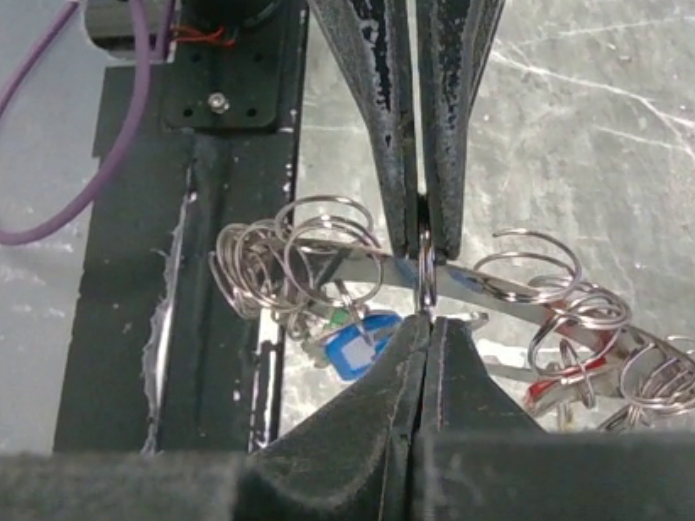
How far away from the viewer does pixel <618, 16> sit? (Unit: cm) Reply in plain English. Measured from the camera, pixel <618, 16> is 46.7 centimeters away.
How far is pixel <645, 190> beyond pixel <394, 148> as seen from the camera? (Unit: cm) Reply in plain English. From the viewpoint, pixel <645, 190> is farther than pixel <394, 148> by approximately 30.1 centimeters.
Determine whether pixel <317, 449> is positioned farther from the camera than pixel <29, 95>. No.
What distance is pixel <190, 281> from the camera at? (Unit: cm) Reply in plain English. The depth of pixel <190, 281> is 44.7 centimeters.
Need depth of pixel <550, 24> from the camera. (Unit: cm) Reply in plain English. From the viewpoint of this photo, pixel <550, 24> is 47.3 centimeters away.
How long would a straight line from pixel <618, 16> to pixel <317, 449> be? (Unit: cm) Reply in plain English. As the crow flies, pixel <618, 16> to pixel <317, 449> is 46.5 centimeters.
